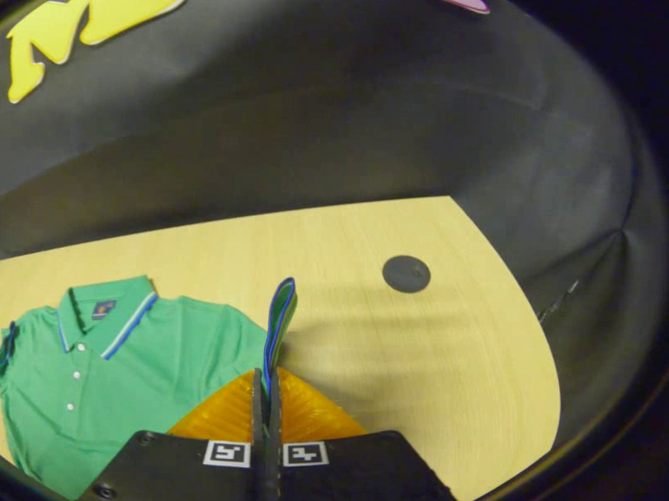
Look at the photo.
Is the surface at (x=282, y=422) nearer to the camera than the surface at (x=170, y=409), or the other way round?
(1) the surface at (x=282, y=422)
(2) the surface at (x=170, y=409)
(1) the surface at (x=282, y=422)
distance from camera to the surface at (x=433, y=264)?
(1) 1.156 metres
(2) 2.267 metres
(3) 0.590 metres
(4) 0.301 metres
(4) 0.301 metres
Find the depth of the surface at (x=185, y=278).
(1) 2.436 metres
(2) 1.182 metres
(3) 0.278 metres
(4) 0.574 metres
(3) 0.278 metres
